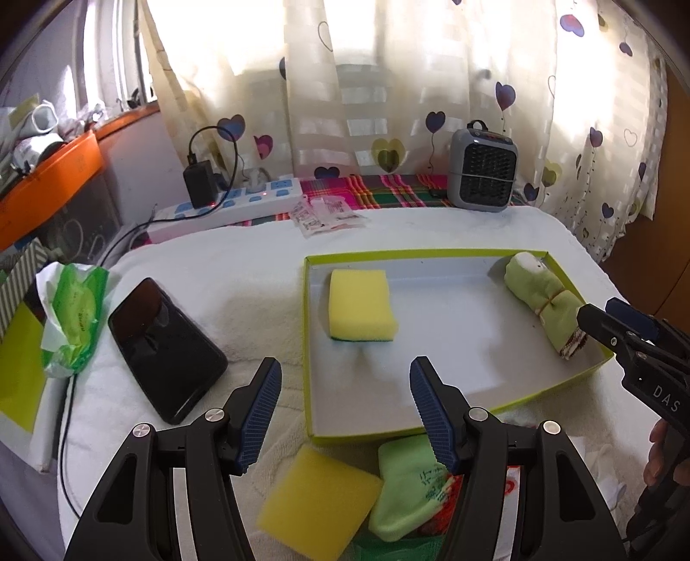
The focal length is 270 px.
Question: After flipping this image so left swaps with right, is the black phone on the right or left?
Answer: Right.

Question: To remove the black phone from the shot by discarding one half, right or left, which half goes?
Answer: Left.

